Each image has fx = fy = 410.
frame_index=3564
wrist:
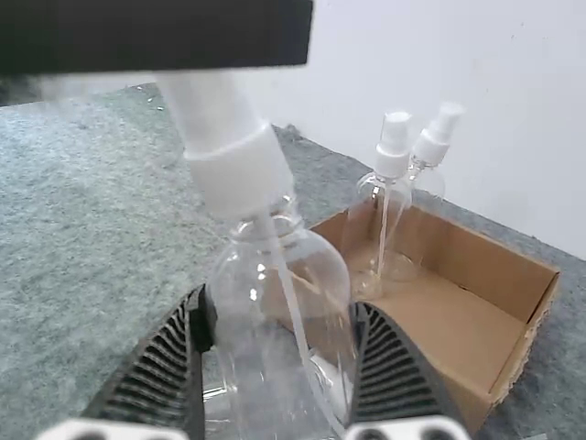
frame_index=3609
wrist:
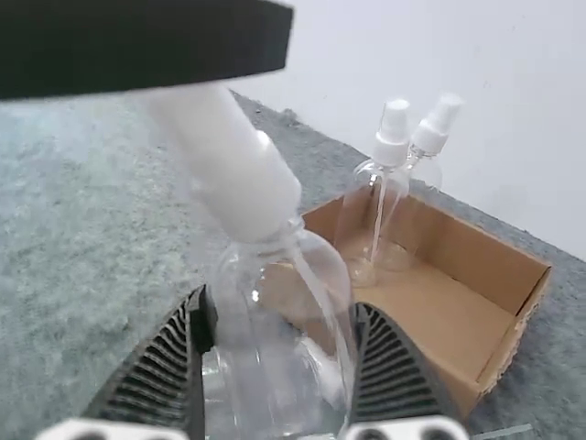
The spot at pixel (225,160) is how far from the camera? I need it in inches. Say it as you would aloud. Four inches.
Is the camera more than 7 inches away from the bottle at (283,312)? No.
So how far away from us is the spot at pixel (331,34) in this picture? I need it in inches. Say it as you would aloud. Twenty-one inches.
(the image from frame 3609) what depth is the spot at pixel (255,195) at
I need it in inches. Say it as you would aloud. Four inches.
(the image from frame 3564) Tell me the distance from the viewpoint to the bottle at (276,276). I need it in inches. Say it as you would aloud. Four inches.
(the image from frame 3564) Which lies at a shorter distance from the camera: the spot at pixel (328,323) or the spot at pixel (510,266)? The spot at pixel (328,323).
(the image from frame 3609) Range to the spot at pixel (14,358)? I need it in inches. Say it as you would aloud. Nine inches.
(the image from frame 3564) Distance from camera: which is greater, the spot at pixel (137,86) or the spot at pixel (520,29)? The spot at pixel (137,86).
